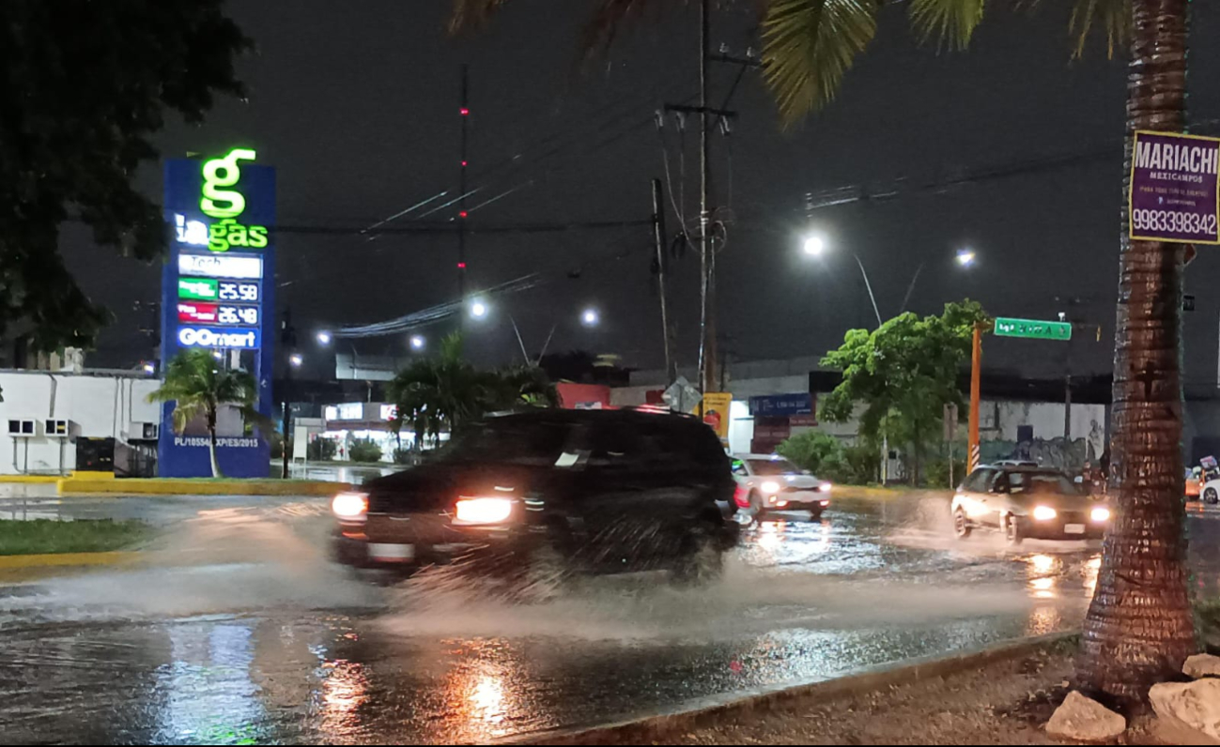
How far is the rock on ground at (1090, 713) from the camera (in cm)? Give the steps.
Edges: (1044, 725), (1126, 725)
Physical size: about 40.4 cm
Size in pixels = 1126 - 1044 = 82 px
Focal length: about 1070 px
Distance from the camera = focal length * physical size / size in pixels = 1070 * 40.4 / 82 = 527.2 cm
